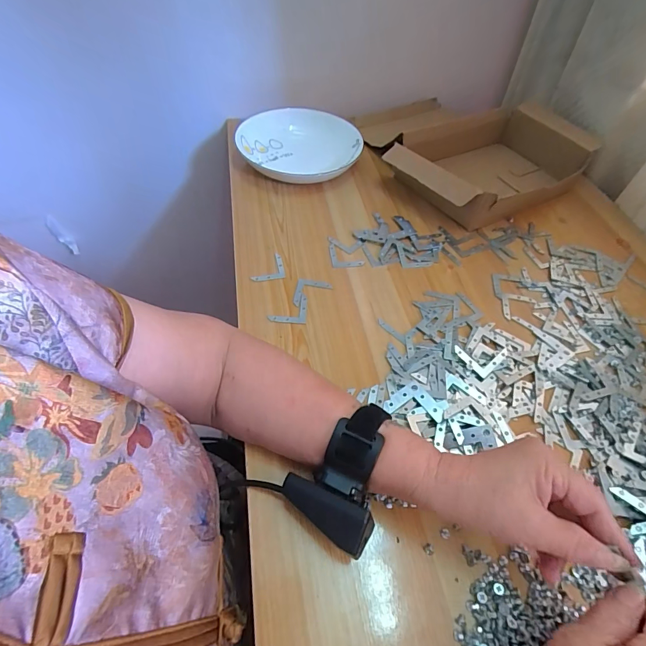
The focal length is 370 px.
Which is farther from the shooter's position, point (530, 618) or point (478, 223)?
point (478, 223)

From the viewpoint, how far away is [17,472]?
0.140 m

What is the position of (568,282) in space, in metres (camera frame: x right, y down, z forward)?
(0.324, -0.053, 0.487)

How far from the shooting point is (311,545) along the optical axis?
0.288 m

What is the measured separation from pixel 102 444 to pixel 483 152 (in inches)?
29.81

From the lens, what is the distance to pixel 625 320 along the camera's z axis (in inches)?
17.86

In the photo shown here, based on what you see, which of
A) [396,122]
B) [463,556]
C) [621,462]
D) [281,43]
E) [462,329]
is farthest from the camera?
[396,122]

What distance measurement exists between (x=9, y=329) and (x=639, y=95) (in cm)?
85.5

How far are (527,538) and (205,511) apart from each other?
0.184 metres

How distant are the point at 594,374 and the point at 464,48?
29.12 inches

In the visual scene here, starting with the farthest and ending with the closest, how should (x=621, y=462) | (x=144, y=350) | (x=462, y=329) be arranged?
(x=462, y=329) → (x=621, y=462) → (x=144, y=350)

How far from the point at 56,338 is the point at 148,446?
2.71 inches

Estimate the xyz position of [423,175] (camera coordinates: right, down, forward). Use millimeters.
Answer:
(141, -206, 515)

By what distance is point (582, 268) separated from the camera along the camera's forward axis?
0.509 metres

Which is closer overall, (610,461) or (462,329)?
(610,461)

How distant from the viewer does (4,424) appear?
146 millimetres

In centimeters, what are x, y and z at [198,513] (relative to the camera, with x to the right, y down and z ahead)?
(-6.7, 10.2, 19.8)

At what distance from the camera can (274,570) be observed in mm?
277

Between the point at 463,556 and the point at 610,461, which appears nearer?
the point at 463,556

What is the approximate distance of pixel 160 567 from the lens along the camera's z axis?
0.176 m

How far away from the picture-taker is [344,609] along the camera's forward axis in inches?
10.41

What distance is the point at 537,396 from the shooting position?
0.376 meters

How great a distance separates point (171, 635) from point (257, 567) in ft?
0.395
